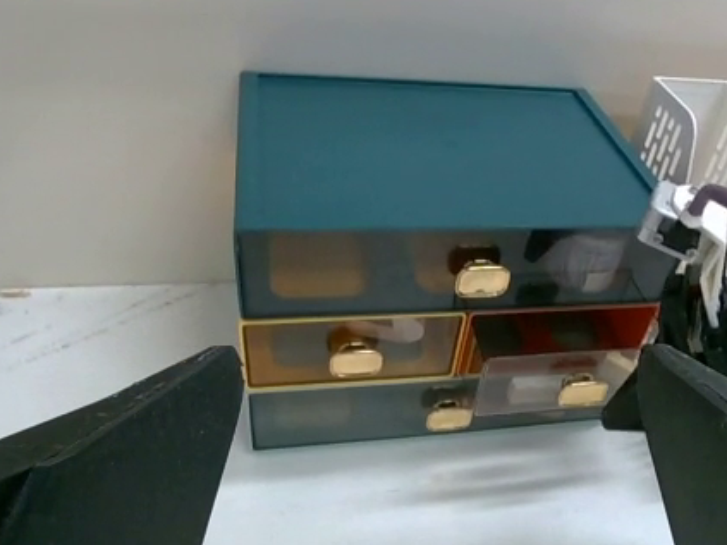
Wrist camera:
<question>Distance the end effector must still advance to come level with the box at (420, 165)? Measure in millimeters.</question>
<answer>309 millimeters</answer>
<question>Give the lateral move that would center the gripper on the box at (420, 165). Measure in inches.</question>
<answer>0.9 inches left</answer>
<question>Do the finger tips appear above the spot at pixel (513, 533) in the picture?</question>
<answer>yes</answer>
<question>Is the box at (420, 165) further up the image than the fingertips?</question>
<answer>yes</answer>
